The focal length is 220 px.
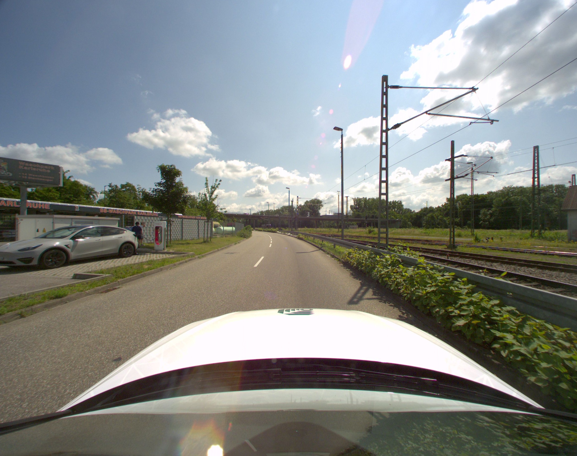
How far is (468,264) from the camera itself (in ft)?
31.2

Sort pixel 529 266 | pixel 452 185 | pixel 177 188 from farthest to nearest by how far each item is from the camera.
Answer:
1. pixel 452 185
2. pixel 177 188
3. pixel 529 266

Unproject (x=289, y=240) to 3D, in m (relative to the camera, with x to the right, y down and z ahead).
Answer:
(-0.31, 1.53, 24.71)

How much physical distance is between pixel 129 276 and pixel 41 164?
41.6ft

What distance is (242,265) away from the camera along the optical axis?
8.91 meters

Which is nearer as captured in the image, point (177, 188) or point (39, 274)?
point (39, 274)

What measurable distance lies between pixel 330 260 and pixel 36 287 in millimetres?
9355

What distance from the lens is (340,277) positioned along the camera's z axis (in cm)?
634

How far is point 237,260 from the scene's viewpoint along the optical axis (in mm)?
10490

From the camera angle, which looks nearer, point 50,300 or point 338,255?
point 50,300

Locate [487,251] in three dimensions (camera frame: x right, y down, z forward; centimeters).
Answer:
(1357, 169, 1507)

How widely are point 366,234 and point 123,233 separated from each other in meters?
39.5

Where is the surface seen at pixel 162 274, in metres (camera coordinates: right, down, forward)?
(-4.48, 1.63, 7.45)

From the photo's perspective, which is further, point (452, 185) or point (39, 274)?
point (452, 185)

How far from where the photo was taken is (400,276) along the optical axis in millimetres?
4355

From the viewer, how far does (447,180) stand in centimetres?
1783

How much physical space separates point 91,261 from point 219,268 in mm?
6466

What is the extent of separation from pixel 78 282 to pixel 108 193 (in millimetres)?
68806

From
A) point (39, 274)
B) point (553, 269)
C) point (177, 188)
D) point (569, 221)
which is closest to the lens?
point (39, 274)

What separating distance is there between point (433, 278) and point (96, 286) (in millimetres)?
7689

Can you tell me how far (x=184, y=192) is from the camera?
14140mm

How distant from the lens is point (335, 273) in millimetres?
7043

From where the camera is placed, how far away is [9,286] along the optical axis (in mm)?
5688
